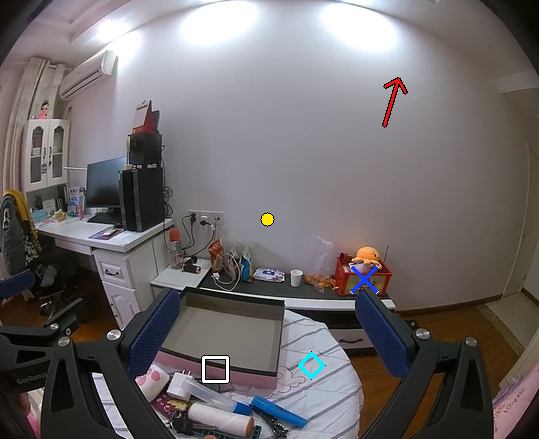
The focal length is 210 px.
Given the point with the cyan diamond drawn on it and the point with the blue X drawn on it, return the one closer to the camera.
The point with the cyan diamond drawn on it

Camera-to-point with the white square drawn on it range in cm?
Approx. 30 cm

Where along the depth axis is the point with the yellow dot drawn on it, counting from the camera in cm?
Approx. 129 cm

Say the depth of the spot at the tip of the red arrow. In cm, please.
Approx. 100 cm

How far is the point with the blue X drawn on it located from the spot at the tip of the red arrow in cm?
Approx. 137 cm

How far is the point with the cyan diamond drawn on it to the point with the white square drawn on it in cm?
Approx. 20 cm

